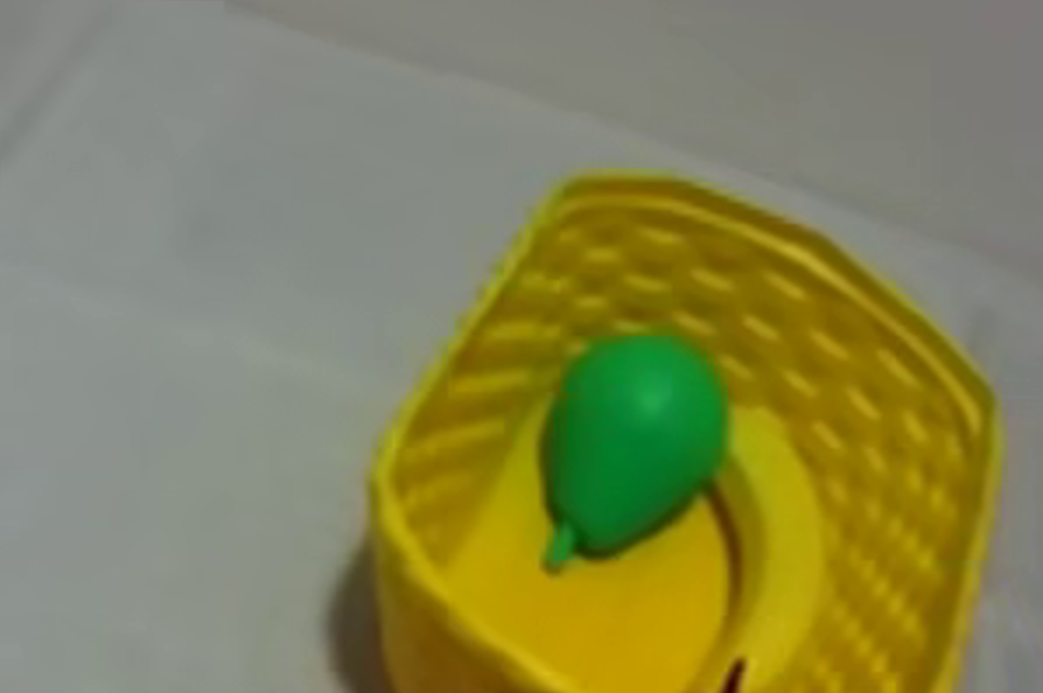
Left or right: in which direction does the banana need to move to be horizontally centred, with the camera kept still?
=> left
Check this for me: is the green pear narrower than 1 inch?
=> no
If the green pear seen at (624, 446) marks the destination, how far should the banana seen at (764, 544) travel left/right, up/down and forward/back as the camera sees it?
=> left: 2.0 inches, then up: 1.4 inches, then back: 0.6 inches
